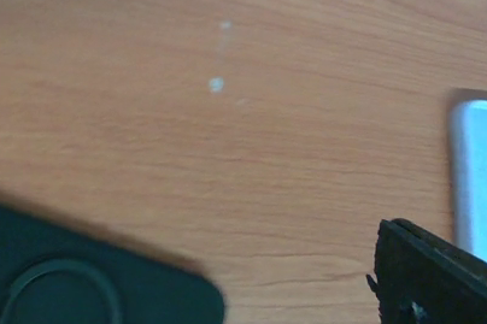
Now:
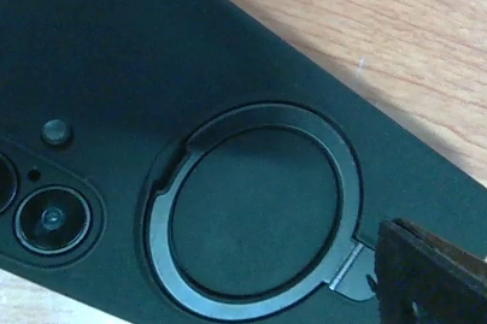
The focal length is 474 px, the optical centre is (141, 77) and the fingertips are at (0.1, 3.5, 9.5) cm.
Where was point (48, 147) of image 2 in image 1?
out of view
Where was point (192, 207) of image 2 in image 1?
out of view
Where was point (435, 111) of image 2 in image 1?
[173, 240]
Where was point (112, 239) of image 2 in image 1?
out of view
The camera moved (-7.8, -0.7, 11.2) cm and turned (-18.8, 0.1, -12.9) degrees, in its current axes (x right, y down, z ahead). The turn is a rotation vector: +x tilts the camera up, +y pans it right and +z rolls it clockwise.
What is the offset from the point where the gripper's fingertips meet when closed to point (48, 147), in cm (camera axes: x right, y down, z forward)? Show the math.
In image 1: out of view, so can't triangulate
Depth ≈ 9.5 cm
Right of the camera = (x - centre x) · depth / focal length = (48 - 141) · 9.5 / 474 = -1.9 cm
Down from the camera = (y - centre y) · depth / focal length = (147 - 77) · 9.5 / 474 = 1.4 cm
From the fingertips = (right, down, depth) - fingertips = (-1.9, 1.4, 9.5) - (0.1, 3.5, 9.5) = (-2.0, -2.1, 0.0) cm
Would the fingertips close on that exact spot? no
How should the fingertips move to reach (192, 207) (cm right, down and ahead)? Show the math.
In image 1: out of view, so can't triangulate
Depth ≈ 10.6 cm
Right of the camera = (x - centre x) · depth / focal length = (192 - 141) · 10.6 / 474 = 1.1 cm
Down from the camera = (y - centre y) · depth / focal length = (207 - 77) · 10.6 / 474 = 2.9 cm
From the fingertips = (right, down, depth) - fingertips = (1.1, 2.9, 10.6) - (0.1, 3.5, 9.5) = (1.0, -0.6, 1.1) cm
Would the fingertips close on that exact spot? maybe
